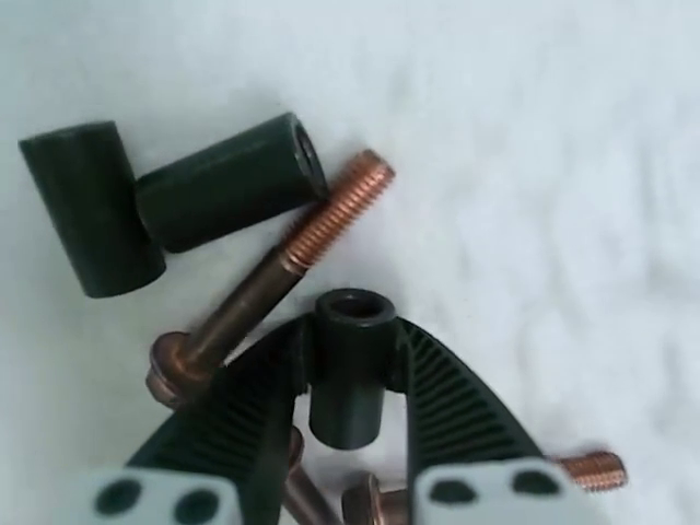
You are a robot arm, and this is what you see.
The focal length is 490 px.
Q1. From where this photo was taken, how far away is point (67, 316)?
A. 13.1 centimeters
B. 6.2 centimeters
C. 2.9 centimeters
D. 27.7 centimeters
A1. A

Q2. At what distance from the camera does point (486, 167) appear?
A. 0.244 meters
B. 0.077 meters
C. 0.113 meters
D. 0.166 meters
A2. C

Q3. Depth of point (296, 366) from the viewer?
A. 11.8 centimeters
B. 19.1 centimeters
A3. A

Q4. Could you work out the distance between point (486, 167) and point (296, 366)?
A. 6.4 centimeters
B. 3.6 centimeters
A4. A

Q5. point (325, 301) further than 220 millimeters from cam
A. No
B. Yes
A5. A

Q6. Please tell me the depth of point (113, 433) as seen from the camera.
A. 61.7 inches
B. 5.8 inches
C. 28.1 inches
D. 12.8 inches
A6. B

